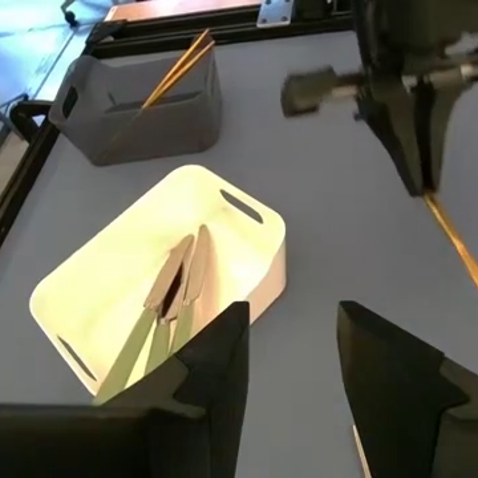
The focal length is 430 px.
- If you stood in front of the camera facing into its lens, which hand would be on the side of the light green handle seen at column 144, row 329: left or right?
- right
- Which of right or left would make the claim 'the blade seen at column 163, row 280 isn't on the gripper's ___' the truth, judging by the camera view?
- right
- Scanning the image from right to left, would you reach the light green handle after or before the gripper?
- after
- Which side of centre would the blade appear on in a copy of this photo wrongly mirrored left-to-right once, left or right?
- right
